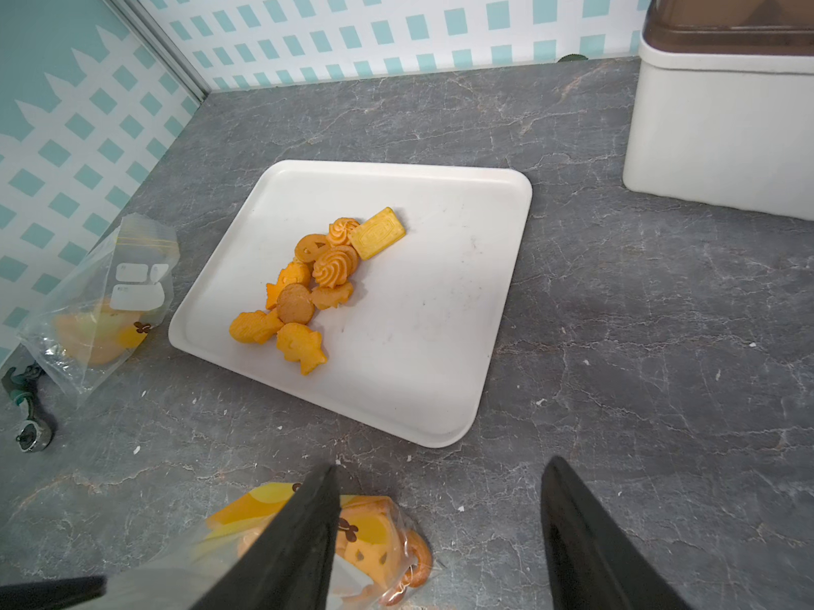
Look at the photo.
fingertip-to-brown lid distance (centimeters):
28
